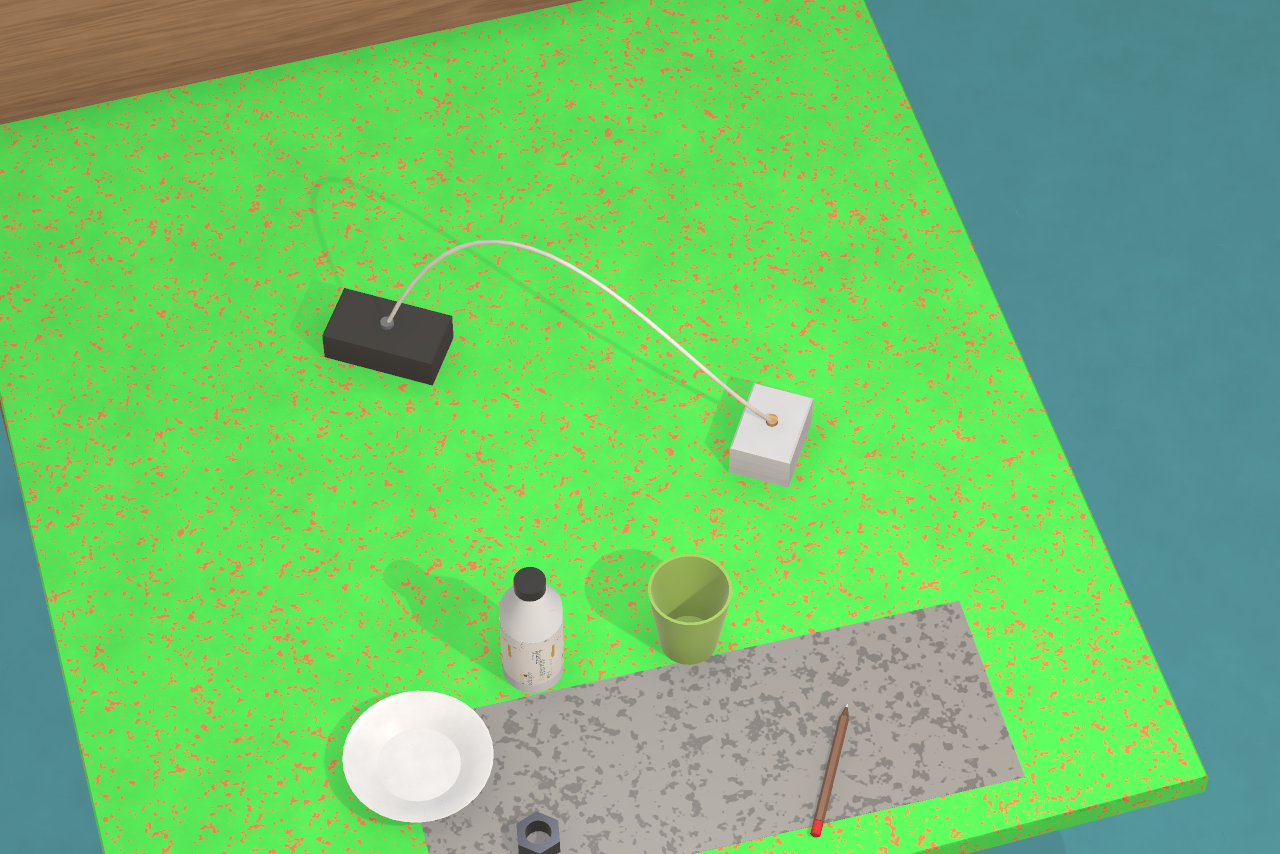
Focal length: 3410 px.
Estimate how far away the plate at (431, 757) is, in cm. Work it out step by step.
Real span: about 13.9 cm
Endpoints: (343, 757), (492, 757)
Span in the image = 492 - 343 = 149 px
Depth = focal length * real span / span in the image = 3410 * 13.9 / 149 = 318.1 cm
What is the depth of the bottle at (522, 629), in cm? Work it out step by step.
Real span: about 5.8 cm
Endpoints: (500, 630), (562, 629)
Span in the image = sqrt((562 - 500)^2 + (630 - 629)^2) = 62 px
Depth = focal length * real span / span in the image = 3410 * 5.8 / 62 = 319.0 cm
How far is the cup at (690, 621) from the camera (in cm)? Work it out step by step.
Real span: about 10.6 cm
Endpoints: (690, 554), (690, 664)
Span in the image = 664 - 554 = 110 px
Depth = focal length * real span / span in the image = 3410 * 10.6 / 110 = 328.6 cm
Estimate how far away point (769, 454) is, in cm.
335.2
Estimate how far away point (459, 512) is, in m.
3.365
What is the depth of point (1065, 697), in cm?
324.7
